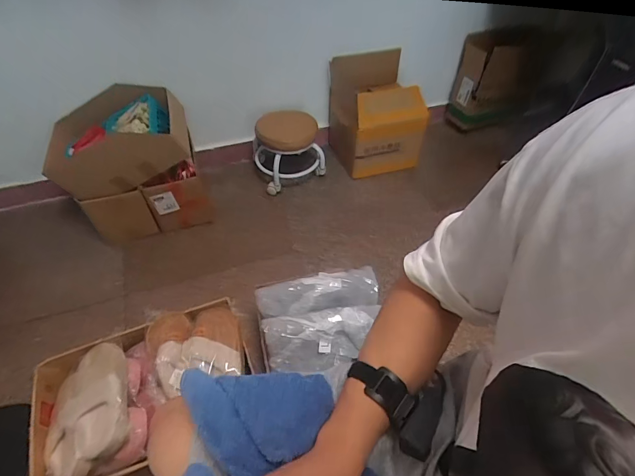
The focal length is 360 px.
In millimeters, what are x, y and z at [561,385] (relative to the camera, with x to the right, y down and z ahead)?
(153, 92, 228)

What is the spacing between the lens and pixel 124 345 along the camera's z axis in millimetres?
965

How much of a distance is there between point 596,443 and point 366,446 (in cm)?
21.0

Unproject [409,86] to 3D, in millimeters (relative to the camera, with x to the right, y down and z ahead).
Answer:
(438, -723, 1732)

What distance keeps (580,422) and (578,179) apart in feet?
0.466

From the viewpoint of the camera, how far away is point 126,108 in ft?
4.618

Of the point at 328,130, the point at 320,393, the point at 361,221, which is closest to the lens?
the point at 320,393

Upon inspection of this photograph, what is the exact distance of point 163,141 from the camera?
1.240m

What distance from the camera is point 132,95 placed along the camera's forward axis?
137.9 centimetres

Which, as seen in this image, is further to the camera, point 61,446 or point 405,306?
point 61,446

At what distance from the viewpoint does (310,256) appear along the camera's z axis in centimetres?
142.1

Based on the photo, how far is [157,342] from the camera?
2.901 ft

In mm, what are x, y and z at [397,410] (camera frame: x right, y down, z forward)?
(85, 184, 387)

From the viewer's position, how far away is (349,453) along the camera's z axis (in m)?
0.355

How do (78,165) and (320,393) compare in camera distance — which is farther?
(78,165)

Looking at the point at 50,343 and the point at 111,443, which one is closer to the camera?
the point at 111,443

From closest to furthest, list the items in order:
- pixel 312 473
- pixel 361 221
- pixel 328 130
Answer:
pixel 312 473, pixel 361 221, pixel 328 130

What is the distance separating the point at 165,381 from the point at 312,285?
1.393ft

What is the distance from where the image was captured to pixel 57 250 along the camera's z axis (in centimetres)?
142.3

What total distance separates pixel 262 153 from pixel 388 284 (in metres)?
1.015

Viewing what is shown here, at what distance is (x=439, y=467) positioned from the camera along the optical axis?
380 millimetres

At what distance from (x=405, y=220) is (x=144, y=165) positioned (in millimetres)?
1064

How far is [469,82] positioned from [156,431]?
72.70 inches
